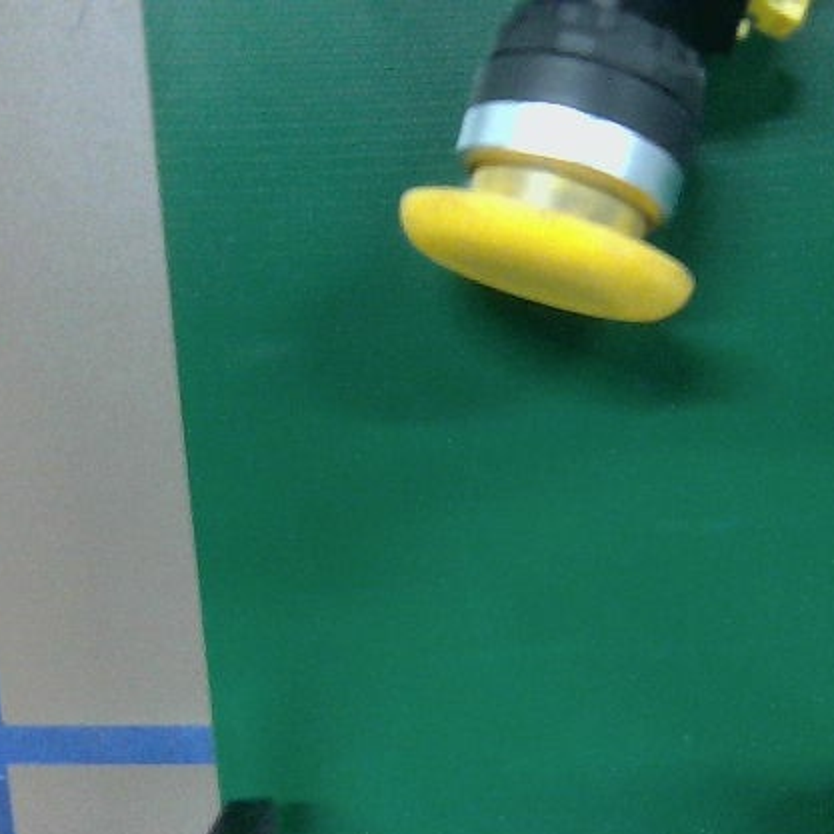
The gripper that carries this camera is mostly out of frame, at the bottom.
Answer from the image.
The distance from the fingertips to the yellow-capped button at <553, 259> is 0.095m.
